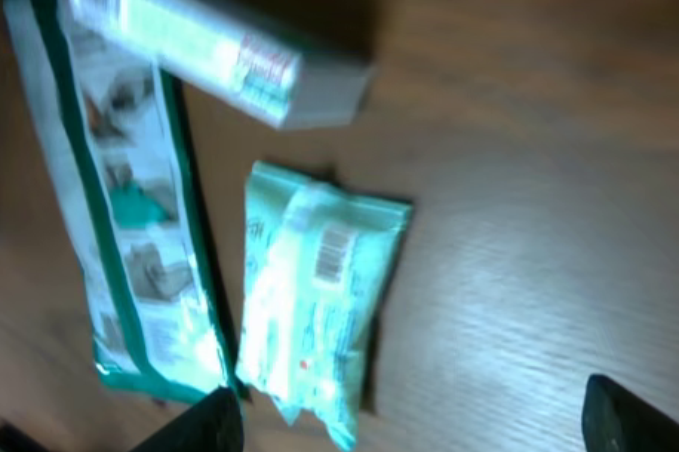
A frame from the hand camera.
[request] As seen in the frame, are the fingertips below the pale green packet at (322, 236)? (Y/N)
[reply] Y
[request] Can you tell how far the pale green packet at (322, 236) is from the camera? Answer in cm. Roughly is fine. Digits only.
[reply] 22
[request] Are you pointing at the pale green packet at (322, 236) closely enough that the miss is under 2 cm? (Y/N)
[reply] N
